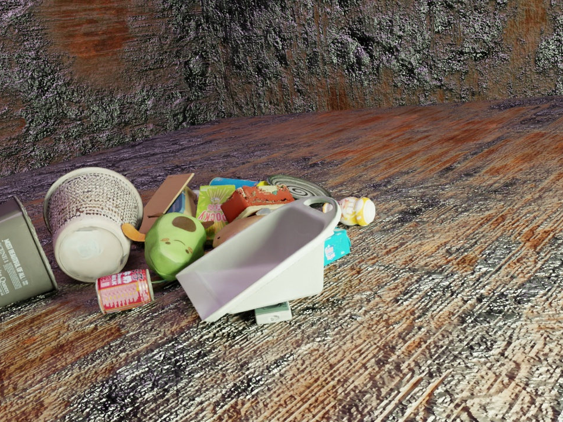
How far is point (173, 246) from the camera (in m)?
1.060
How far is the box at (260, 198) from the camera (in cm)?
121.7
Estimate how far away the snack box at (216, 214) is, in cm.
124.1
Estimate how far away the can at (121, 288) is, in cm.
96.1
